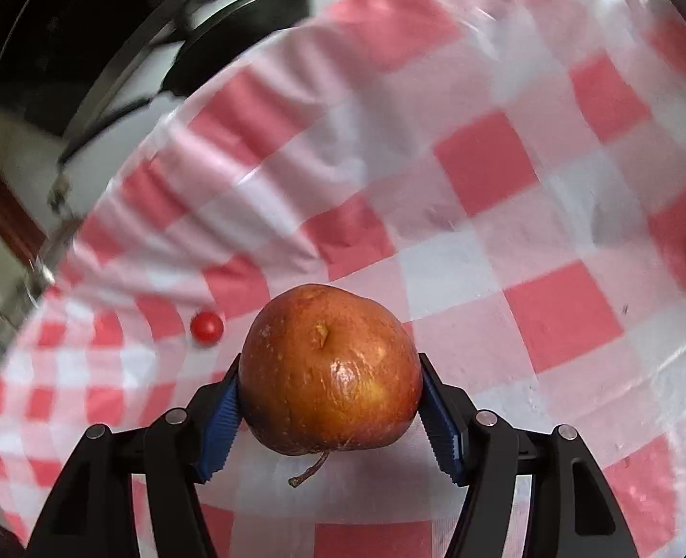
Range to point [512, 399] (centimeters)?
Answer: Close to 10.9 centimeters.
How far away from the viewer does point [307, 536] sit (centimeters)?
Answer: The depth is 10.2 centimeters.
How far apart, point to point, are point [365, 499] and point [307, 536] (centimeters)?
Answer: It comes to 3.7 centimeters.
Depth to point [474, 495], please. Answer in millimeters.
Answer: It's roughly 46 millimeters from the lens.
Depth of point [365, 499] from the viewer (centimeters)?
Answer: That's 10.7 centimeters.
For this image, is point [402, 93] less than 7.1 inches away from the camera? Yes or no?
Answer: yes
